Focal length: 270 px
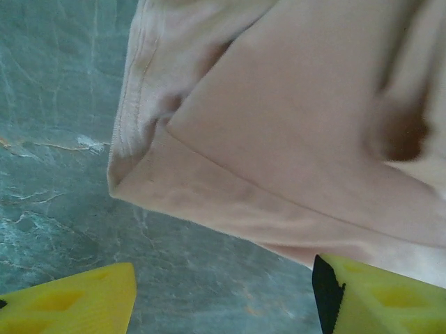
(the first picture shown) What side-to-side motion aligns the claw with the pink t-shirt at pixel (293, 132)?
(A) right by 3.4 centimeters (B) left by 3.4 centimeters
(A)

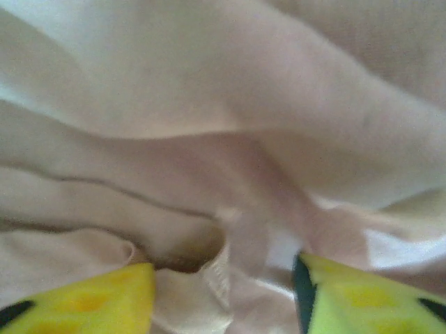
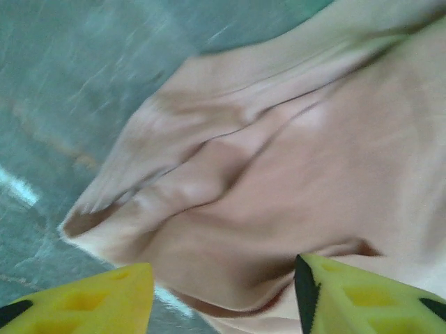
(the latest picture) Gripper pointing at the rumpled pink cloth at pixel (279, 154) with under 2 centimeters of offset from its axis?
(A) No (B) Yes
(A)

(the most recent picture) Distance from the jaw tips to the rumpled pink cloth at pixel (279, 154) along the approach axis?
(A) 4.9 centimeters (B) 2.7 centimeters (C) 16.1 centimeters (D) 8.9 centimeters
(D)

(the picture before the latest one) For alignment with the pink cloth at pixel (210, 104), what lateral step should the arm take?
left by 0.4 centimeters

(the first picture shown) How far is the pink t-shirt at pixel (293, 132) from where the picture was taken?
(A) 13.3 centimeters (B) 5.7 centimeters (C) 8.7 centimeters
(A)

